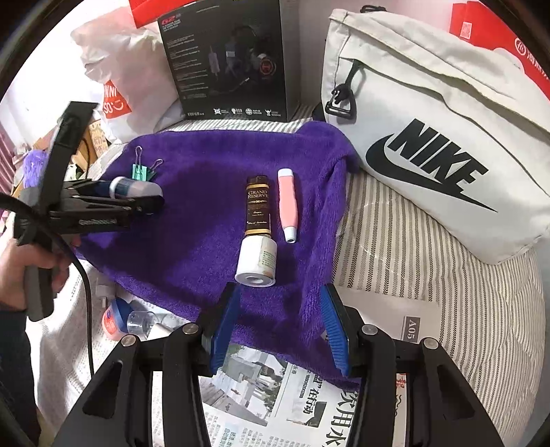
Q: Quick one: depth of the pink tube at column 288, row 202 in mm?
A: Maybe 199 mm.
Q: Quick one: depth of the brown Grand Reserve lighter at column 257, row 206 in mm?
A: About 201 mm.
Q: How far does the camera sit from the white Nike bag at column 432, row 129 in mm?
A: Somewhere near 136 mm.
Q: quick check: the Vaseline tin at column 114, row 317 or the towel at column 206, row 213 closer to cam?
A: The nearer one is the Vaseline tin.
Q: Now determine: the small white jar at column 257, row 261 or pixel column 190, row 255, which is farther from the camera?
A: It would be pixel column 190, row 255.
